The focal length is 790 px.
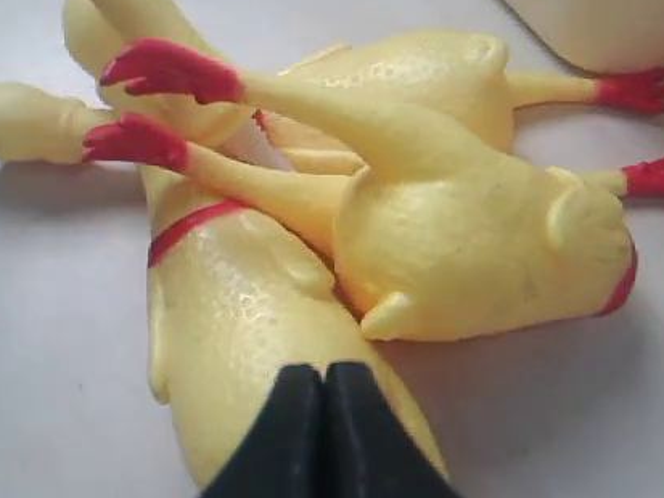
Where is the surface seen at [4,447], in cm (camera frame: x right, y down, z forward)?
(-13.8, 8.4, 34.0)

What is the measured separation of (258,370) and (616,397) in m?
0.169

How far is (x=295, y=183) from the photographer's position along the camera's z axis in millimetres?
324

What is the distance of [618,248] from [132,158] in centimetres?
19.3

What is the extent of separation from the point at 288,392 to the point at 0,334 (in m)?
0.297

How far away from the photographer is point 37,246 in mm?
386

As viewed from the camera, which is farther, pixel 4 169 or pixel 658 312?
pixel 4 169

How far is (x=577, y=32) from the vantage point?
40.6 cm

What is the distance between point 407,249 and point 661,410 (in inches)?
5.71

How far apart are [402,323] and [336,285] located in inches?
1.44

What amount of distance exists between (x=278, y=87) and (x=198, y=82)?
0.092ft

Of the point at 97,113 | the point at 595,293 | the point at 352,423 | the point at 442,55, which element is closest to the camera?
the point at 352,423

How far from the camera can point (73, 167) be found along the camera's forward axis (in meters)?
0.408

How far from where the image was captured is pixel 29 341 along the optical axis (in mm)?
362

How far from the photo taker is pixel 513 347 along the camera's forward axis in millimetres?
359

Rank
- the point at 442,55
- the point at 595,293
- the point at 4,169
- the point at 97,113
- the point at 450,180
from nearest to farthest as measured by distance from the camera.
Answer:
the point at 450,180 < the point at 595,293 < the point at 442,55 < the point at 97,113 < the point at 4,169

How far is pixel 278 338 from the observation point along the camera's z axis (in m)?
0.275

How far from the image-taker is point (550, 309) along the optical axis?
1.022 ft

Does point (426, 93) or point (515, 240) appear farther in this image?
point (426, 93)

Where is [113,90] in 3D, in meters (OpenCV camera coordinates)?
(-0.097, -0.070, 0.348)

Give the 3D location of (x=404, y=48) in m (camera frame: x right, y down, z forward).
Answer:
(0.033, -0.091, 0.354)

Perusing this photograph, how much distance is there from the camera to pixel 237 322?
281 mm
